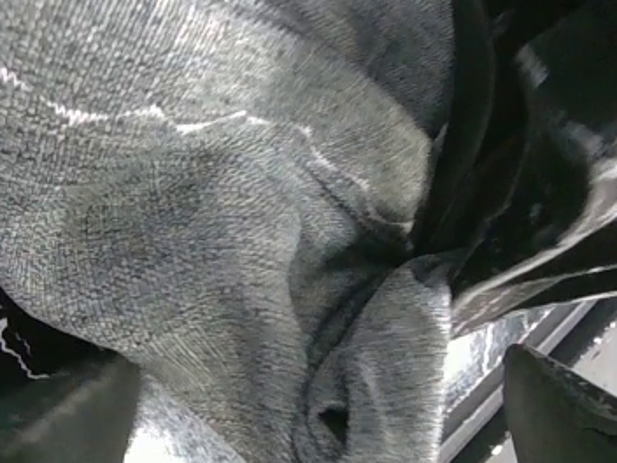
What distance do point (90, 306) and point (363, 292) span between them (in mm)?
68

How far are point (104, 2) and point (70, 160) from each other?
27 millimetres

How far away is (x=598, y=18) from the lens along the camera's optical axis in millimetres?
90

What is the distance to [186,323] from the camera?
0.14 meters

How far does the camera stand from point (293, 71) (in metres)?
0.14

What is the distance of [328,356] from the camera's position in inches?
6.08

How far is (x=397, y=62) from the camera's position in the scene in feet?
0.61

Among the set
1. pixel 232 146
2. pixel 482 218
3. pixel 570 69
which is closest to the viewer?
pixel 570 69

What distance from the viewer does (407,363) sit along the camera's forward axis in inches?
5.86

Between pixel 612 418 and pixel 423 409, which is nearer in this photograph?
pixel 612 418

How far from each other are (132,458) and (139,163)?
2.94 inches

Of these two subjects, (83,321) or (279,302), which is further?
(279,302)

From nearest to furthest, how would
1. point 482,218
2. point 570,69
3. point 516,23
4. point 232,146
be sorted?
point 570,69 < point 516,23 < point 232,146 < point 482,218

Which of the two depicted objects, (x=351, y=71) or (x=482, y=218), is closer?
(x=351, y=71)

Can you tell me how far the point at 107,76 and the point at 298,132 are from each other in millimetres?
44

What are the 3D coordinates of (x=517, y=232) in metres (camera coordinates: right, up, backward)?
(0.043, 0.000, -0.138)

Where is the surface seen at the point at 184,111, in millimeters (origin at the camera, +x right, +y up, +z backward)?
(-22, 22, -127)

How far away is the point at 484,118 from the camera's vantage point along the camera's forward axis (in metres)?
0.14

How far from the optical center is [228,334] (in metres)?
0.14

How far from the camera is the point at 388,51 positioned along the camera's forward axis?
0.600 ft

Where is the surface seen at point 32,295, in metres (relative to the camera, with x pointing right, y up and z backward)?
(-0.050, -0.012, -0.125)

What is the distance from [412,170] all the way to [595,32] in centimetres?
7.7
